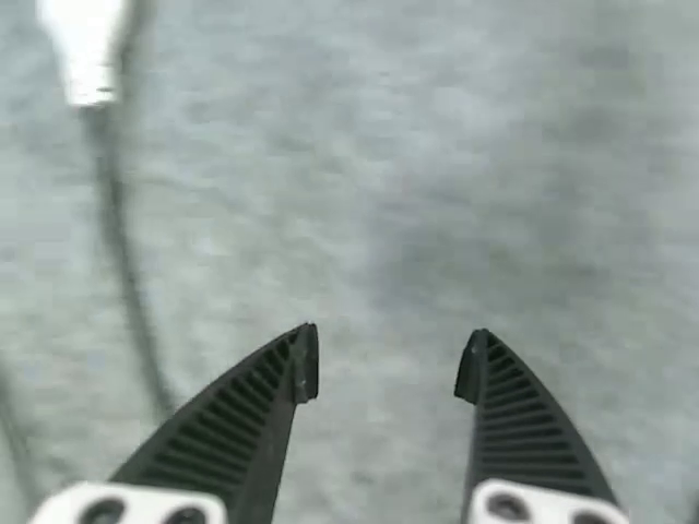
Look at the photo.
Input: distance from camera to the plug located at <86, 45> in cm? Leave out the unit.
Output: 16.2
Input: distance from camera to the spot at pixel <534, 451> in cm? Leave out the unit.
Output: 8.7
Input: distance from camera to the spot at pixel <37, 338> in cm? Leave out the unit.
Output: 17.4
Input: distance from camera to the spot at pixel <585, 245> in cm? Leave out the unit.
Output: 19.5
